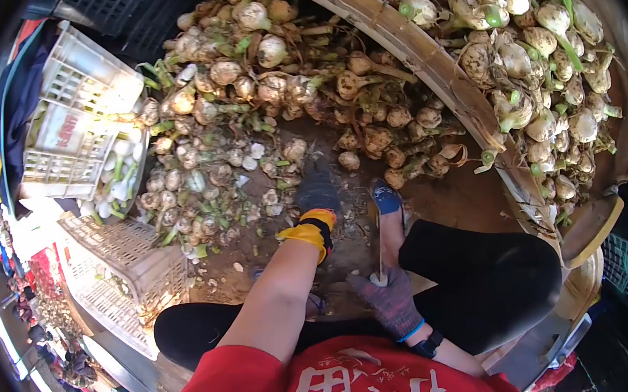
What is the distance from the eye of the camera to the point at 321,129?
1.879ft

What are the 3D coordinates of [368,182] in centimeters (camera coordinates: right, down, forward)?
(14.5, -3.8, 60.3)

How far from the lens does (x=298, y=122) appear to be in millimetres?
567

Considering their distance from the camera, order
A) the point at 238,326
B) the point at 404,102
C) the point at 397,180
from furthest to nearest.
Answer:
1. the point at 397,180
2. the point at 404,102
3. the point at 238,326

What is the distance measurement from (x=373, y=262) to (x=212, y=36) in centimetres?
67.5

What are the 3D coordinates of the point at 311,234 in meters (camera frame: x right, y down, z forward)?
(-0.005, 0.070, 0.420)

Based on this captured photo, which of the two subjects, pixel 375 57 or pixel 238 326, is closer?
pixel 238 326

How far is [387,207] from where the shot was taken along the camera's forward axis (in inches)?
22.15

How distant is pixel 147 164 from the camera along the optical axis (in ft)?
1.943

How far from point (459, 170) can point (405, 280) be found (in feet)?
1.335

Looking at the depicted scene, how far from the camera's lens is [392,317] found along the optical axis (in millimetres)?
276

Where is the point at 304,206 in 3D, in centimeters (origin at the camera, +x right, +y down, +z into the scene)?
(-2.1, 2.2, 49.6)

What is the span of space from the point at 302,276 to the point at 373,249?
35.8cm

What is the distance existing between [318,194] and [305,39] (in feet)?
1.090

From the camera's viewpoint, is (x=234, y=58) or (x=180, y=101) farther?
(x=180, y=101)

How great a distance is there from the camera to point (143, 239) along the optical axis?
0.590 m

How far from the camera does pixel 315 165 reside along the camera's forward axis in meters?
0.538

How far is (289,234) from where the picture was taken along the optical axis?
418mm

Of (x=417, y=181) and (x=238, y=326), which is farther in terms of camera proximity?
(x=417, y=181)

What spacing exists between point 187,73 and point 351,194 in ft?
1.664

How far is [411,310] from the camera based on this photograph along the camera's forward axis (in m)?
0.284

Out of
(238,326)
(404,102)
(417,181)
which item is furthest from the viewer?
(417,181)

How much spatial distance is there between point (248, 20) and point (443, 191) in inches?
24.07
